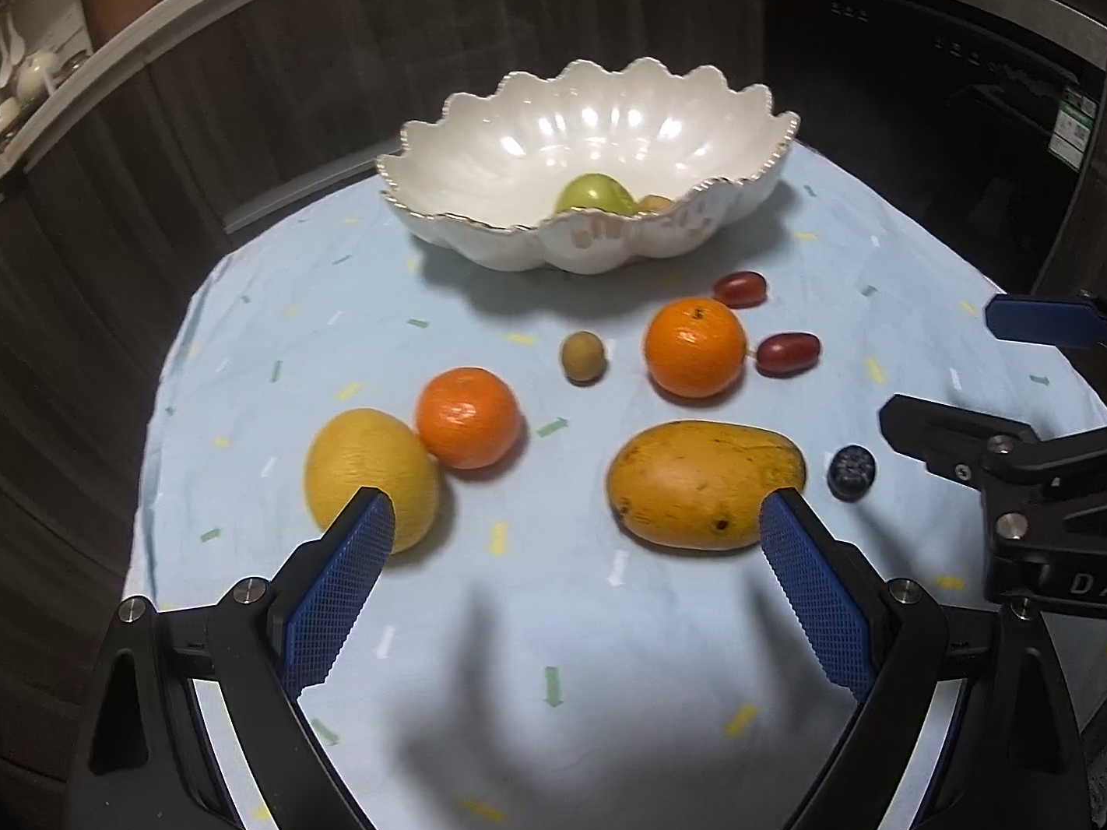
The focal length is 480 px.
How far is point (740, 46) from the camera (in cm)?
69.8
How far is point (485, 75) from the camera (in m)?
0.625
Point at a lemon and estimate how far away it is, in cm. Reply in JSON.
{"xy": [363, 447], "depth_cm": 15.8}
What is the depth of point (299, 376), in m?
0.252
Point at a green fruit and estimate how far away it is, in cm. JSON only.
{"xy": [588, 190], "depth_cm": 24.9}
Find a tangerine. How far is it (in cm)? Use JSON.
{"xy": [697, 341], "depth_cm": 19.4}
